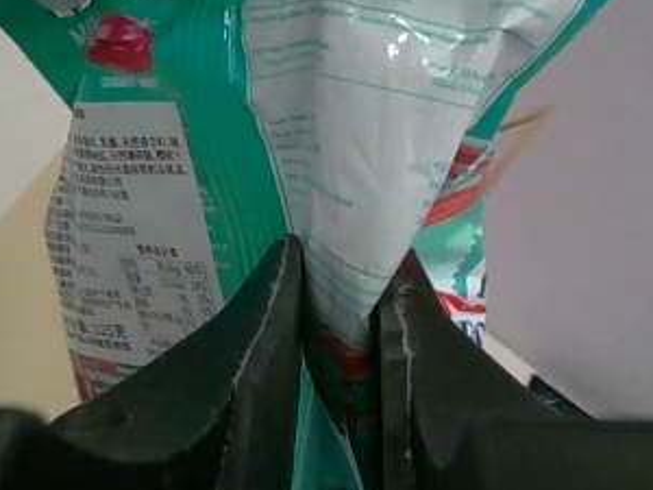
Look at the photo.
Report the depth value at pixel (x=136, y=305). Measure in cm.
17.0 cm
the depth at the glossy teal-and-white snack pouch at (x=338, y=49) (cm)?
12.5 cm
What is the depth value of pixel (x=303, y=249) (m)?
0.143 m
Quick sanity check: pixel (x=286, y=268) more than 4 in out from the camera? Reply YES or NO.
YES
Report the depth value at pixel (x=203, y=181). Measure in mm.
151 mm
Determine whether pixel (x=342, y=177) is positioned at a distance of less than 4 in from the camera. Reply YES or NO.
NO
